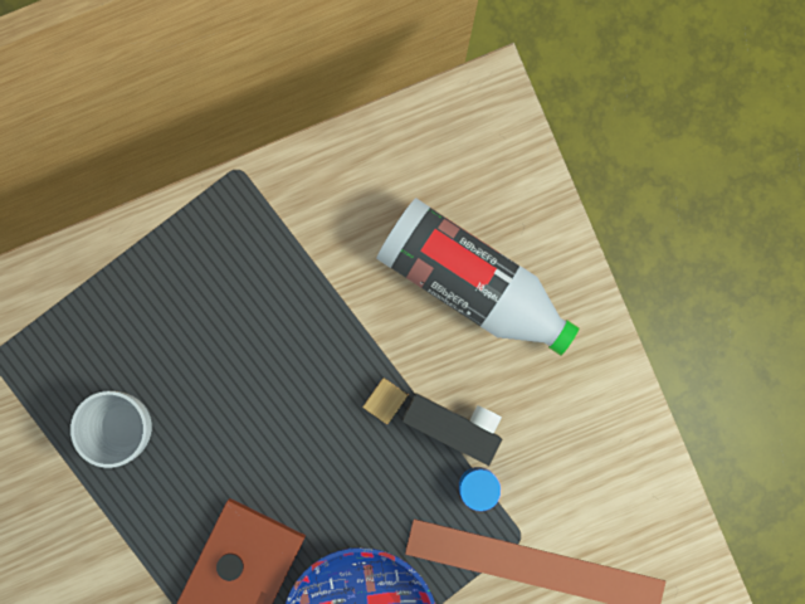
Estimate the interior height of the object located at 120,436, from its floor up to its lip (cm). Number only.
5.1
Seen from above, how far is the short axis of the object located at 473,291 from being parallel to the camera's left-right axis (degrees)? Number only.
56
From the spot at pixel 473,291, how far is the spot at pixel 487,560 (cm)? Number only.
24.3
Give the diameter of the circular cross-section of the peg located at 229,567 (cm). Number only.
2.3
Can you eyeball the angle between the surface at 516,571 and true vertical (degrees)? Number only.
90
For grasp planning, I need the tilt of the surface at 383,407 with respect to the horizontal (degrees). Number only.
0
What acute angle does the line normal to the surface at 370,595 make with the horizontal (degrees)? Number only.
90
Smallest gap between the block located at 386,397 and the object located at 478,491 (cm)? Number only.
8.1
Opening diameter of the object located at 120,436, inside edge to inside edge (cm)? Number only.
5.9
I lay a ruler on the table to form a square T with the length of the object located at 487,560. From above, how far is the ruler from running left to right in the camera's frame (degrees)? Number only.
76
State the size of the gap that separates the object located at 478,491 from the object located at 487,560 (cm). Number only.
2.4
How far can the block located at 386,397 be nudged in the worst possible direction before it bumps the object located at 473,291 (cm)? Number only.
8.5
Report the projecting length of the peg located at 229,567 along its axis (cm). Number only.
0.7
